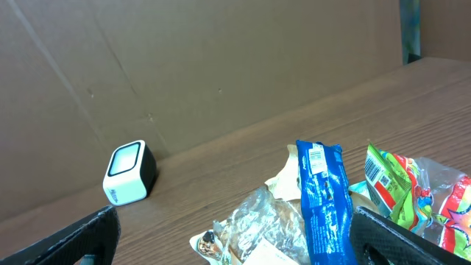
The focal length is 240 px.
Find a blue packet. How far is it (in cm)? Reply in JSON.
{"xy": [326, 201], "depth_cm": 24.3}
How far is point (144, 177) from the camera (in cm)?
51.2
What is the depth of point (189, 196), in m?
0.46
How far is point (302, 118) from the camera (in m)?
0.57
